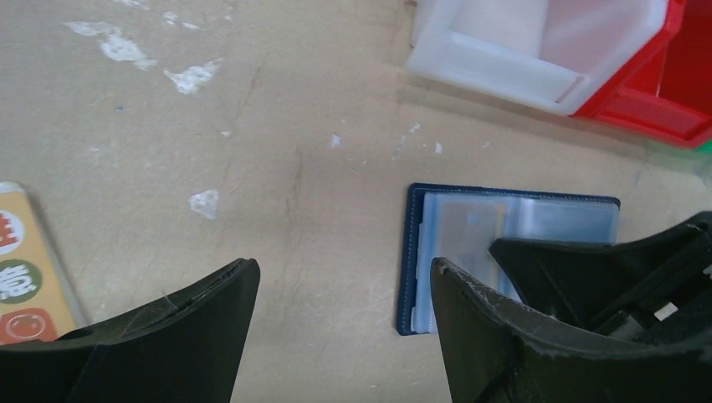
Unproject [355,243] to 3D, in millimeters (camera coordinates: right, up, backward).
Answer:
(-4, -25, -234)

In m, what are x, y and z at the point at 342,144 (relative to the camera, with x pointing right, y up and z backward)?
(-0.012, 0.038, -0.226)

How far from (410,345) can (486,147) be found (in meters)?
0.150

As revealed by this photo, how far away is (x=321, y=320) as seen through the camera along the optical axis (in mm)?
233

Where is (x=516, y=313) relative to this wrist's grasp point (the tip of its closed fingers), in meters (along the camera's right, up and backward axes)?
(0.045, -0.001, 0.061)

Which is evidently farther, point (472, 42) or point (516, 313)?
point (472, 42)

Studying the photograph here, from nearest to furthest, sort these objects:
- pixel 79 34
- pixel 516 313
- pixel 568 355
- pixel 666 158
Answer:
pixel 568 355 → pixel 516 313 → pixel 79 34 → pixel 666 158

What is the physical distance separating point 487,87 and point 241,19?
148mm

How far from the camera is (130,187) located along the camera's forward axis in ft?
0.638

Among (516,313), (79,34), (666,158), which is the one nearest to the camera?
(516,313)

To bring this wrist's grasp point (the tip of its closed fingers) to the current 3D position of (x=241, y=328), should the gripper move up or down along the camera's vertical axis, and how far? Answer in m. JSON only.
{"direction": "down", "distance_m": 0.019}

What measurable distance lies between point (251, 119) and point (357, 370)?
0.578 feet

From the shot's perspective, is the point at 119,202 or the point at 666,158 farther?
the point at 666,158

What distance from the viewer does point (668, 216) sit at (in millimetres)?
313

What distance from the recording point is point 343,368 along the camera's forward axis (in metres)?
0.240

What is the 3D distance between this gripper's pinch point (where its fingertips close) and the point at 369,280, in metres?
0.096

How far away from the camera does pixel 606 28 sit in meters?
0.208

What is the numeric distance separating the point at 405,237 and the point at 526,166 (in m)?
0.108

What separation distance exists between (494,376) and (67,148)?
22.1cm

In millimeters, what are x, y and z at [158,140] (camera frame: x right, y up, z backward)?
(-111, 35, -196)

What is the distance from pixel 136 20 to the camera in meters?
0.188

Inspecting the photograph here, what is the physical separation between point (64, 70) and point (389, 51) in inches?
6.99

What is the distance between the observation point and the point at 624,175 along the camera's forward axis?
294 millimetres

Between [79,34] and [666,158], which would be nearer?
[79,34]

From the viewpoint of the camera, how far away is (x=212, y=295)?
0.331ft

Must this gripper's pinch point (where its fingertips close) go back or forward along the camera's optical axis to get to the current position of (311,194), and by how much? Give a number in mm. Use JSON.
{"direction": "forward", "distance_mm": 75}

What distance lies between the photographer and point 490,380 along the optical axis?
0.267 feet
